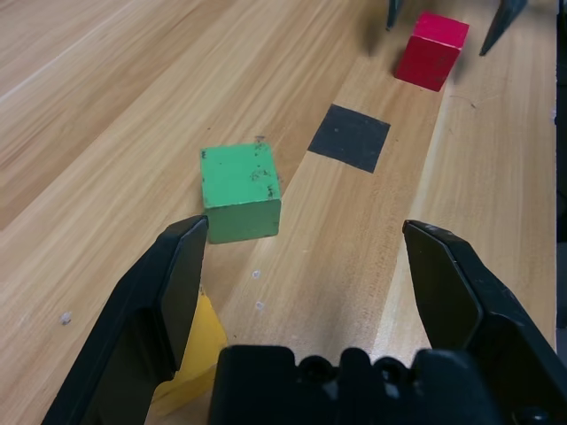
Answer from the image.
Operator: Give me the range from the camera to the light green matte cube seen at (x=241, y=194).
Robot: Depth: 18.1 centimetres.
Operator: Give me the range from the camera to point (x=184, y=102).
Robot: Depth: 27.2 centimetres.
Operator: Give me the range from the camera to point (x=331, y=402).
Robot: Depth: 5.5 centimetres.
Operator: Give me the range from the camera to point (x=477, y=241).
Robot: Depth: 22.3 centimetres.
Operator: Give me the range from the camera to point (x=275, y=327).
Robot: Depth: 18.6 centimetres.
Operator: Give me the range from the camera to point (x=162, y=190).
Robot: Depth: 22.7 centimetres.
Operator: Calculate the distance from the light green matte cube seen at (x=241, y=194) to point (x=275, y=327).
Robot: I get 7.3 centimetres.
